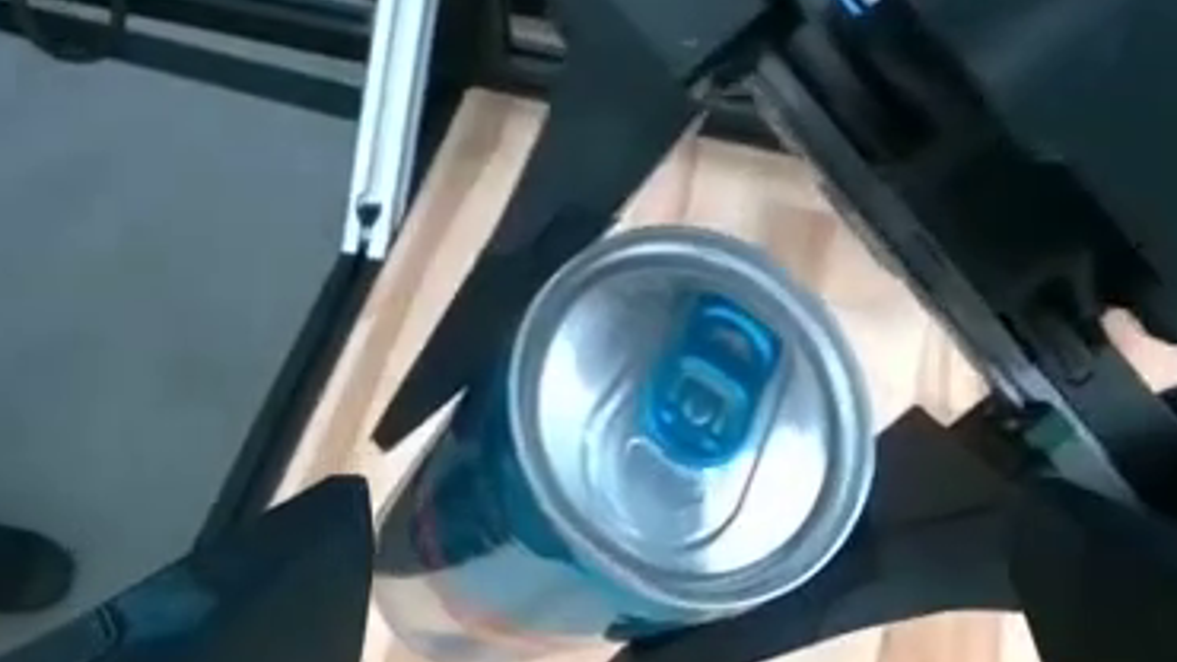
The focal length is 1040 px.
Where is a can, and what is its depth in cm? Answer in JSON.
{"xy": [631, 494], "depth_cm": 12.8}
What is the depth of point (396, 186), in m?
0.458
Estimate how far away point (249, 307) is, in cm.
146.8
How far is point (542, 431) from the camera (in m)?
0.126
